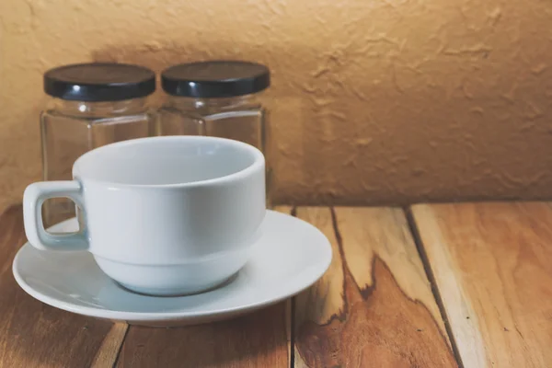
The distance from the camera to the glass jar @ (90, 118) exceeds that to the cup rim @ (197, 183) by 5.9 inches.
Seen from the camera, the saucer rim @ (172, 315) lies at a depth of 18.0 inches.
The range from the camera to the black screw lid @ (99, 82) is 22.8 inches.
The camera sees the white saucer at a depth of 19.4 inches.
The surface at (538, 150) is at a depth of 26.4 inches.
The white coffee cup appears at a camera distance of 18.4 inches.
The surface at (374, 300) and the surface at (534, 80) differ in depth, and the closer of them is the surface at (374, 300).
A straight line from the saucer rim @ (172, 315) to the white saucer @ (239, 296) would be 1.8 inches long.
